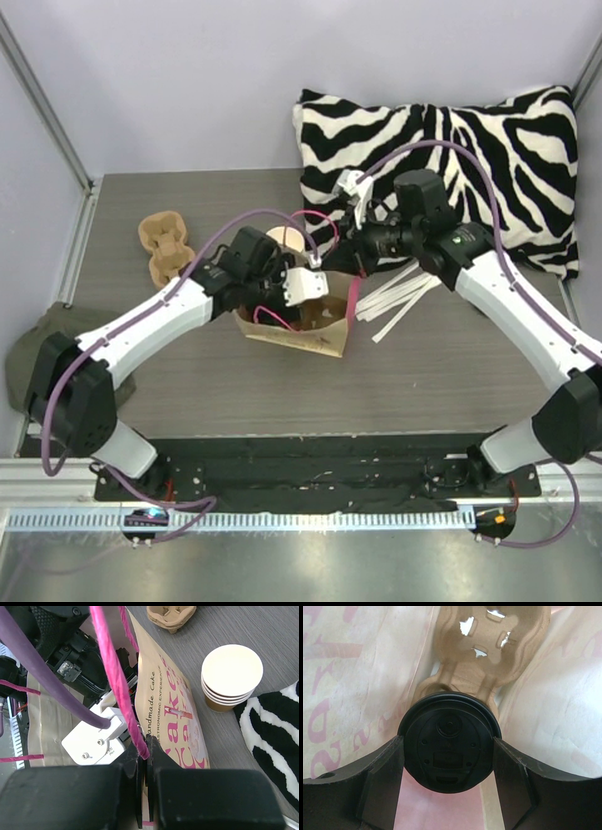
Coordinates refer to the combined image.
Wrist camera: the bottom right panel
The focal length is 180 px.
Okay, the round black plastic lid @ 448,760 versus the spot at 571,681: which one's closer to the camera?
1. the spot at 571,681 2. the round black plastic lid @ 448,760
2
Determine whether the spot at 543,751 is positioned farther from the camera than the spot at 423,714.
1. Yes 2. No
1
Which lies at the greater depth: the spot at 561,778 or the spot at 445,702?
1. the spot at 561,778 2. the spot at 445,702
2
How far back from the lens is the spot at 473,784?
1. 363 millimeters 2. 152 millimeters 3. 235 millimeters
2
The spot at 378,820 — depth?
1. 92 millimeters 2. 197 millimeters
1
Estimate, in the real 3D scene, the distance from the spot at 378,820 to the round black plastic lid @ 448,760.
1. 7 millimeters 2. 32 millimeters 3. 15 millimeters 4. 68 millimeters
4
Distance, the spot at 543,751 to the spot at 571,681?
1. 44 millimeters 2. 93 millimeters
2
